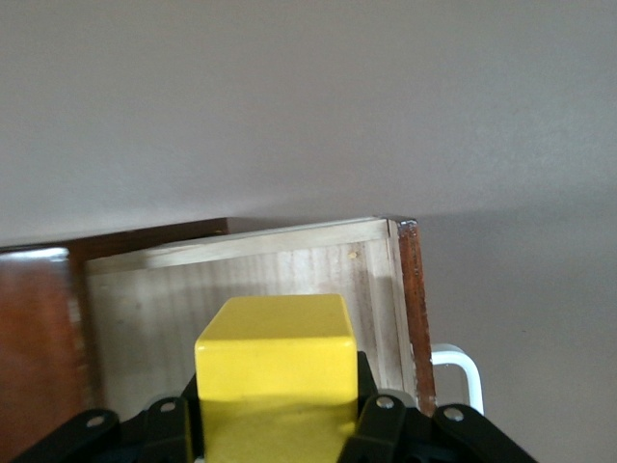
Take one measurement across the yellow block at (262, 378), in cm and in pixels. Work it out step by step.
Real size ≈ 4.9 cm
Edge pixels: (197, 378), (357, 378)
Size in the image = 357 − 197 = 160 px
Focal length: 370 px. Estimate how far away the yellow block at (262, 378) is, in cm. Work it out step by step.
Depth = focal length × real size ÷ size in the image = 370 × 4.9 ÷ 160 = 11.3 cm
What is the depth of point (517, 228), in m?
0.331
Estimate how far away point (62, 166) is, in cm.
37.7
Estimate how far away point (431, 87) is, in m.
0.328
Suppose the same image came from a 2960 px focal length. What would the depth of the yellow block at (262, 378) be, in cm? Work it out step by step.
Depth = focal length × real size ÷ size in the image = 2960 × 4.9 ÷ 160 = 90.7 cm
